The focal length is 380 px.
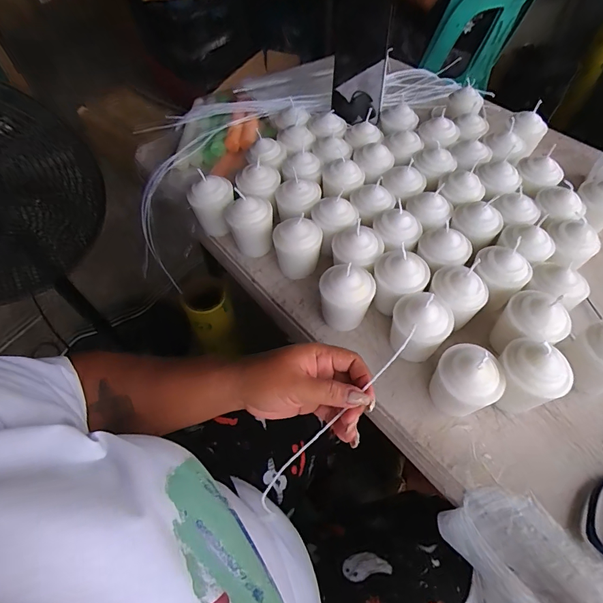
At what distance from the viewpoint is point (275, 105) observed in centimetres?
60.5

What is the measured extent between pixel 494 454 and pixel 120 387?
352 mm

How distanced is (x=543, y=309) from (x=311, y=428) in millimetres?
348

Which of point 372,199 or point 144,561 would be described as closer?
point 144,561

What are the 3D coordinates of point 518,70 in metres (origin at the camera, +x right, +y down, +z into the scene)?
(0.893, -0.950, 1.533)

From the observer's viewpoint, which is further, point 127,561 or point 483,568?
point 483,568

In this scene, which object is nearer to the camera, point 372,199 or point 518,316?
point 518,316

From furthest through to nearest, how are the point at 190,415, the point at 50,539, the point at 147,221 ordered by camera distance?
the point at 147,221
the point at 190,415
the point at 50,539

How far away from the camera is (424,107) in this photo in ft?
2.28

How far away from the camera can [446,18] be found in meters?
1.12

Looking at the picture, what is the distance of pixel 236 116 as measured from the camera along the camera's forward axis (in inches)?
23.66

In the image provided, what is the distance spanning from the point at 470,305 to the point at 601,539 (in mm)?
215

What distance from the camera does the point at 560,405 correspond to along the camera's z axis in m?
0.38

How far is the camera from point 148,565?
208 millimetres

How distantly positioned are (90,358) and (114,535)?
8.46 inches

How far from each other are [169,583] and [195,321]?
0.62m

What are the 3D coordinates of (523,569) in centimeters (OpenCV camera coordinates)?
(18.8, 22.7, 32.7)

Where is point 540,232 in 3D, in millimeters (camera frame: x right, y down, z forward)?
(270, -79, 426)

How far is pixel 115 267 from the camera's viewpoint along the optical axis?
4.261ft

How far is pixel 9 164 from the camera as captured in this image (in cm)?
62.0

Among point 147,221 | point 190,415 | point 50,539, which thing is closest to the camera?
point 50,539

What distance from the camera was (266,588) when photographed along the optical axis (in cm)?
24.7

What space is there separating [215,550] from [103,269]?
1242 millimetres
